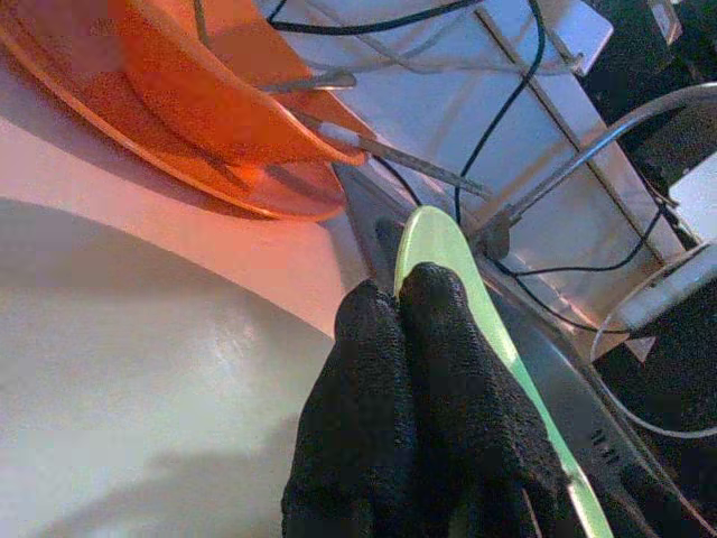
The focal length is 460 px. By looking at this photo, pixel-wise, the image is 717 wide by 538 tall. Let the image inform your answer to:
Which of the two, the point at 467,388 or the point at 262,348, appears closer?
the point at 467,388

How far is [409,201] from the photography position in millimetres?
571

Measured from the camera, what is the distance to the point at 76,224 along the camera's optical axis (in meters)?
0.161

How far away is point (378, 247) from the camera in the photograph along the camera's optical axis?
38.8 centimetres

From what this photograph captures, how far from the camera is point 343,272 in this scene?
11.88 inches

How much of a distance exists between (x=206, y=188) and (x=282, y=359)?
0.280ft

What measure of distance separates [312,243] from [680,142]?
628 mm

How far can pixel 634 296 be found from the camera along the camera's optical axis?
0.744 meters

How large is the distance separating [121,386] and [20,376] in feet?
0.081

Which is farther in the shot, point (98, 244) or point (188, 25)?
point (188, 25)

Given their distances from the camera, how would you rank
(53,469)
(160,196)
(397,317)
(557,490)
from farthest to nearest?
(160,196) > (53,469) > (397,317) > (557,490)

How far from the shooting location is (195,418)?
142mm

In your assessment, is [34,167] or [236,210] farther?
[236,210]

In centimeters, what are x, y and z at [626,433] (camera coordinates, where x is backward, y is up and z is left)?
(-62.7, -22.0, -36.6)

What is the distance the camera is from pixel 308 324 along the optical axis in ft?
0.726

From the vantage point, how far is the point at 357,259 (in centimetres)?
33.6

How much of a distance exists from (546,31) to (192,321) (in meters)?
0.478

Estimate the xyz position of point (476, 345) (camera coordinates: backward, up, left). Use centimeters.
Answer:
(-7.0, -1.1, -1.8)

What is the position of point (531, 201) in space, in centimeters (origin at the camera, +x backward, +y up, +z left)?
(-58.5, 9.4, -21.9)

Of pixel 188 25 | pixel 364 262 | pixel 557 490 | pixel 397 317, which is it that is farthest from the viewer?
pixel 364 262

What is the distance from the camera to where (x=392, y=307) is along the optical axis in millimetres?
84

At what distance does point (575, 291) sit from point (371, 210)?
553 millimetres

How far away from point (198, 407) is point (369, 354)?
0.325ft
